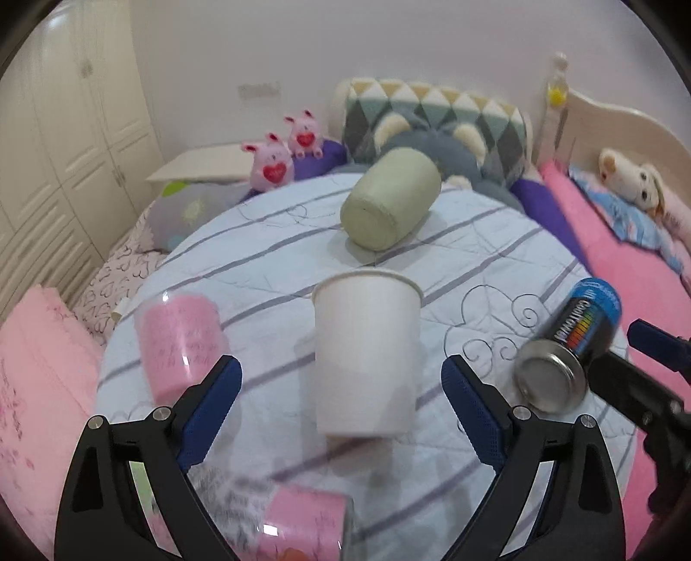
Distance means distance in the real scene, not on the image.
The segment joining the spot at pixel (280, 462) and the spot at pixel (384, 299) has a length of 12.0 centimetres.
In terms of distance to the camera, between the spot at pixel (145, 149) and the spot at pixel (384, 299) the larger belongs to the spot at pixel (145, 149).
The estimated distance from the spot at pixel (144, 377) to the spot at pixel (169, 113) is 179.7 centimetres.
The spot at pixel (280, 462) is at a depth of 13.7 centimetres.
The spot at pixel (169, 113) appears at a camera distance of 117.7 centimetres.
The range from the camera to the spot at pixel (144, 377) is 17.0 centimetres.
